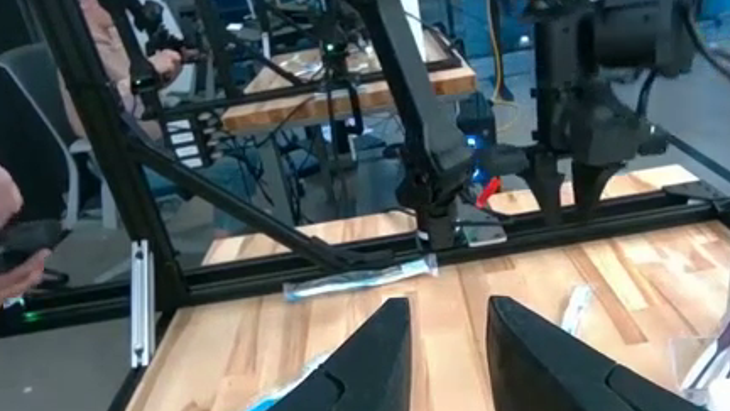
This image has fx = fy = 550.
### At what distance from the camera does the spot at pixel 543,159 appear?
about 19.4in

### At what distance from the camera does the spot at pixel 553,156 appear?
about 19.4in

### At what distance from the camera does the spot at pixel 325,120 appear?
about 67.0in

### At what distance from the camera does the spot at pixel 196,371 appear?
about 24.2in

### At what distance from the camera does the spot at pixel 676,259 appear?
about 24.5in

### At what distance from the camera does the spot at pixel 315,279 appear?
about 28.5in

